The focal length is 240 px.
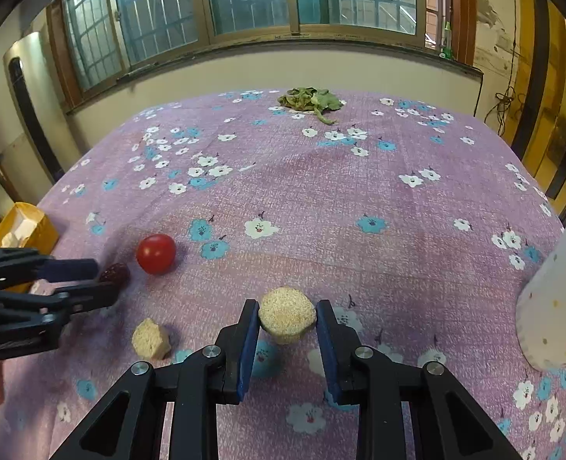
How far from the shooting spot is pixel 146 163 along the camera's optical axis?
303 millimetres

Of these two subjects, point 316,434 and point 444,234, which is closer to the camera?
point 316,434

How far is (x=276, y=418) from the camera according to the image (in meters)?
0.097

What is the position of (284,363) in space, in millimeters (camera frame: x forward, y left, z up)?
(119, -1, -74)

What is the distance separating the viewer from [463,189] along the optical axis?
0.207 metres

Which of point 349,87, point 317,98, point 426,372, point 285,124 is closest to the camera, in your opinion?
point 426,372

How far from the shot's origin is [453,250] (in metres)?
0.157

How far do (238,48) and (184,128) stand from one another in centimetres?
86.2

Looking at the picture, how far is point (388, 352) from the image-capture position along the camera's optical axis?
0.379ft

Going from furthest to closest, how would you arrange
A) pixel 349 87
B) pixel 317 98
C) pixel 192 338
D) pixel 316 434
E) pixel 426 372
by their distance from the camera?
pixel 349 87, pixel 317 98, pixel 192 338, pixel 316 434, pixel 426 372

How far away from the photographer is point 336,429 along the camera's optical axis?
9.0cm

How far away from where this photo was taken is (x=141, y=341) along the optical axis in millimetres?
115

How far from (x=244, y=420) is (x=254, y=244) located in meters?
0.121

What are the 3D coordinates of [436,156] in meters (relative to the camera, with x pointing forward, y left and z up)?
(0.252, -0.196, 0.097)

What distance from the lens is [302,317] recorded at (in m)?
0.107

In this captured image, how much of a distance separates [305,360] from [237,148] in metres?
0.255

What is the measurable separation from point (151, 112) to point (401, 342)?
2.225ft

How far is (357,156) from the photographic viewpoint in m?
0.254

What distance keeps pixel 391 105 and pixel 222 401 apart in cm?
48.5

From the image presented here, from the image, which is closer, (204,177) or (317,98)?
(204,177)

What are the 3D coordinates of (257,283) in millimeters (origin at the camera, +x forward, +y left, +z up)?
(156, 17, -35)

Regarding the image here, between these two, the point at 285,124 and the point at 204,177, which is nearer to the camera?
the point at 204,177

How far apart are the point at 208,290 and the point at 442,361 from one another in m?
0.160
